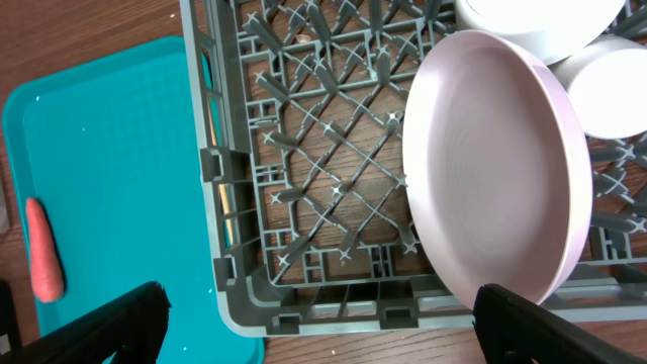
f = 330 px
nearer item, the pale pink bowl vs the carrot ... the pale pink bowl
the carrot span ... 13.4 centimetres
